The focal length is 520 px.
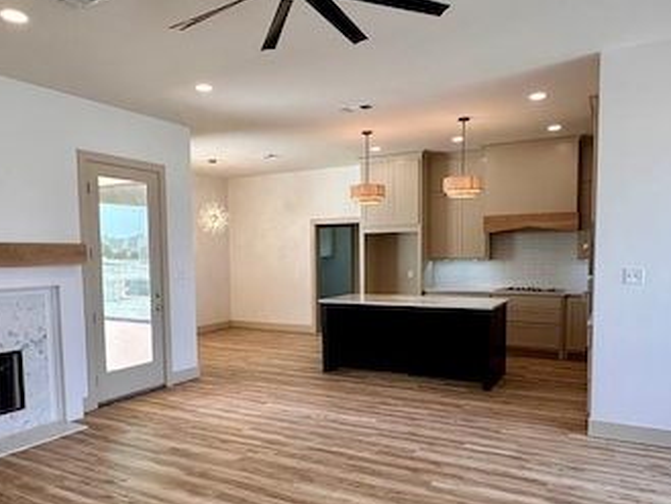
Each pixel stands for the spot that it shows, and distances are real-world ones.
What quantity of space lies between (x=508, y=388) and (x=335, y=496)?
3089 millimetres

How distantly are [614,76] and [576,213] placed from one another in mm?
3122

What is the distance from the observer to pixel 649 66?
391 centimetres

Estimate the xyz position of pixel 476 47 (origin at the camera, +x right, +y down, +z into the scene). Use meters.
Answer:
(1.02, -1.46, 3.95)

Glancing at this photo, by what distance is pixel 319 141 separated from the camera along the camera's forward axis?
7.22 meters

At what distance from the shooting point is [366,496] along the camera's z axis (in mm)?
3018

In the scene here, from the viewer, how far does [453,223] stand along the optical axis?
7948 mm

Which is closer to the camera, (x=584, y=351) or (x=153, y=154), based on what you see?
(x=153, y=154)

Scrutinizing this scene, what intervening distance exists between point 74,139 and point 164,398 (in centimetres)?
263

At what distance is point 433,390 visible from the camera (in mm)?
5430

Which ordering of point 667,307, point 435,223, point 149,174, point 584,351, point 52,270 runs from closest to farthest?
point 667,307 → point 52,270 → point 149,174 → point 584,351 → point 435,223

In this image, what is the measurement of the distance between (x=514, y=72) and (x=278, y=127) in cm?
282

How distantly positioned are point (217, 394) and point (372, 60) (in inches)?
139

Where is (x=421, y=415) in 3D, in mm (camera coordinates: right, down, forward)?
(767, 1473, 4587)

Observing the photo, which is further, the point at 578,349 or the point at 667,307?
the point at 578,349

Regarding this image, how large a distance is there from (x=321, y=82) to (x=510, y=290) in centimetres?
435

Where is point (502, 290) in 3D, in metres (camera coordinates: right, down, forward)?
(2.43, 0.59, 7.62)

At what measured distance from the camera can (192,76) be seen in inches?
174

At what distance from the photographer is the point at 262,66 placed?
4231 millimetres

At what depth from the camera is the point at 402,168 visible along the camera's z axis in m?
8.17

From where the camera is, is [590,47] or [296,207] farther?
[296,207]

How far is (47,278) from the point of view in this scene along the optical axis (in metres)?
4.53

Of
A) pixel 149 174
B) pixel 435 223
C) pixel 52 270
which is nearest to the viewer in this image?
pixel 52 270
